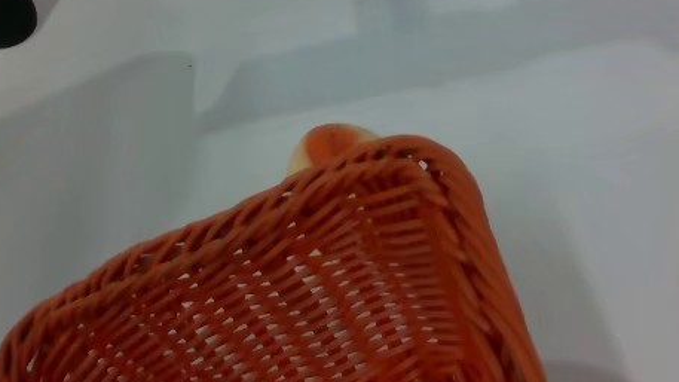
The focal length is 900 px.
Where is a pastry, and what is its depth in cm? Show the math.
Position in the image: (327, 143)
Opposite edges: (290, 163), (357, 126)
Size in the image = sqrt((357 - 290)**2 + (163 - 126)**2) = 77 px
Real size ~ 3.8 cm
Depth = focal length * real size / size in the image = 900 * 3.8 / 77 = 44.4 cm
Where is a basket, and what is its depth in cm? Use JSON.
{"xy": [306, 363], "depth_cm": 35.5}
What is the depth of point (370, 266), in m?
0.33
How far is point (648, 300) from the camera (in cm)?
37.5
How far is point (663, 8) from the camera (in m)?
0.50
